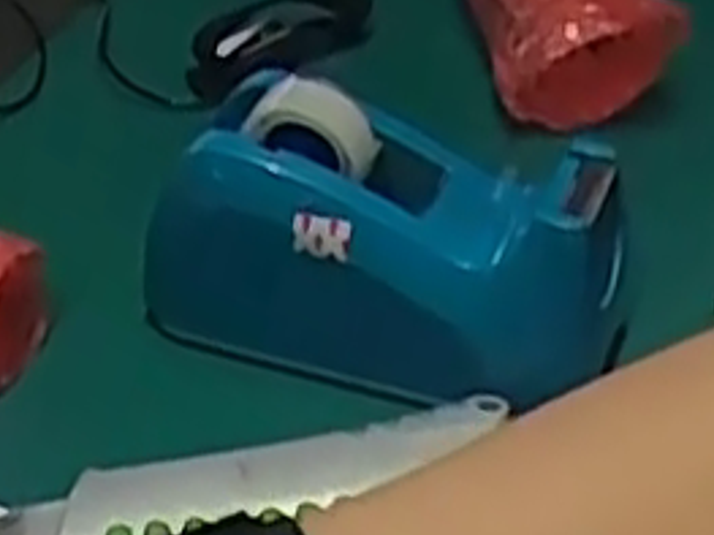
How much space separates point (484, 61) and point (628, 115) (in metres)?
0.058

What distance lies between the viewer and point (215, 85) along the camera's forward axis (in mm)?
618

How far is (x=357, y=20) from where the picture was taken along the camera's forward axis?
0.652 m

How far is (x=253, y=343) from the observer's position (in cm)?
48.9

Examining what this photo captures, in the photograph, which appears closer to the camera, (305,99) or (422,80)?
(305,99)

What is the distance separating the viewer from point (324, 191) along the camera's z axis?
0.454 metres

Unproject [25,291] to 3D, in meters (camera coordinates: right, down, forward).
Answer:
(-0.100, 0.007, 0.483)

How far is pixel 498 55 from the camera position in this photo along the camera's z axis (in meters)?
0.597

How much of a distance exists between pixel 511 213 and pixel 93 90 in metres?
0.228

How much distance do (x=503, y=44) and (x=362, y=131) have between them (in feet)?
0.480

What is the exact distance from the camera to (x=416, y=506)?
0.339 meters

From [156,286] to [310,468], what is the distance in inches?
3.61

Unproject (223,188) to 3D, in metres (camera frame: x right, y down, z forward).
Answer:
(-0.038, -0.023, 0.461)

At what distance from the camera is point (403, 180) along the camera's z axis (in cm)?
46.9

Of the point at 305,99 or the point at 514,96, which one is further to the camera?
the point at 514,96

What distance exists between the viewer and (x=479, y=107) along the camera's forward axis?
0.600 metres

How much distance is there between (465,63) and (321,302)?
17.7cm

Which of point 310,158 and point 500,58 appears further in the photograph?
point 500,58

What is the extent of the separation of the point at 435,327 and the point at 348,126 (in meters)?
0.063

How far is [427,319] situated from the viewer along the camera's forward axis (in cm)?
46.5

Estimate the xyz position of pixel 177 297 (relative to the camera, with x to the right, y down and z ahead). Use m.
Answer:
(-0.055, 0.009, 0.490)
